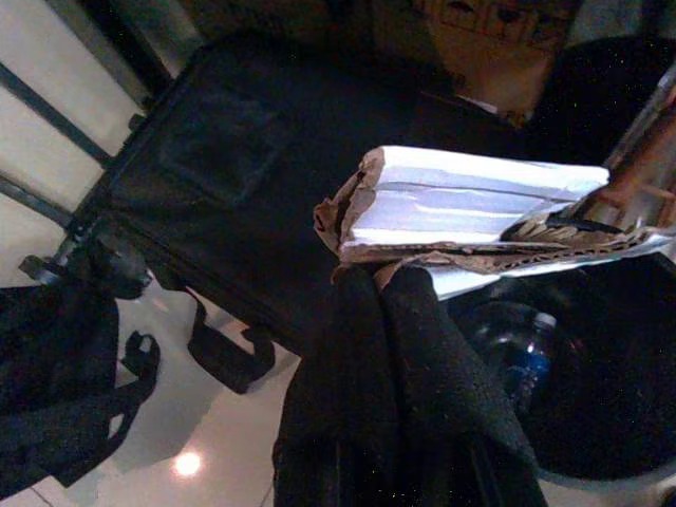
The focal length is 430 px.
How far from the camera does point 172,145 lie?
520 millimetres

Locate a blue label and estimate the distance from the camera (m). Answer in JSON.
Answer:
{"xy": [528, 357], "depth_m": 0.579}

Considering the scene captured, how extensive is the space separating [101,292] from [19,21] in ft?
1.29

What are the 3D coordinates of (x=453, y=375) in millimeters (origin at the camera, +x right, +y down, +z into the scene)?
(16, 18, 62)

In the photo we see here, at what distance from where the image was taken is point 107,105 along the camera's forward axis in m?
0.73

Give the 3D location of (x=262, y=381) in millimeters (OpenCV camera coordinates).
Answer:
(-121, 200, 651)

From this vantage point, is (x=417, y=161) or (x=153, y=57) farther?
(x=153, y=57)

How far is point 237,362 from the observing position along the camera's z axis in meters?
0.65

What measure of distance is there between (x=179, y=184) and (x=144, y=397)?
30.8 cm

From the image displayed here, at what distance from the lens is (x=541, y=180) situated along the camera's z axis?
104 millimetres

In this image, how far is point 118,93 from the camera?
74.2 centimetres

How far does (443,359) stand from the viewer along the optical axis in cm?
6.4

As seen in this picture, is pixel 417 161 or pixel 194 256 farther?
pixel 194 256

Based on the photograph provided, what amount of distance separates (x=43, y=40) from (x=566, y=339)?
2.761 ft

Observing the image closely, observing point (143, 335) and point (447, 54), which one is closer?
point (447, 54)

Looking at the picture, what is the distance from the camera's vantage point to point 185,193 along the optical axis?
50.2 centimetres

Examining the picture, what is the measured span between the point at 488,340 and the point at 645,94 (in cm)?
37.2

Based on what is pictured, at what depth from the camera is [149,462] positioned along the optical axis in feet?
2.07
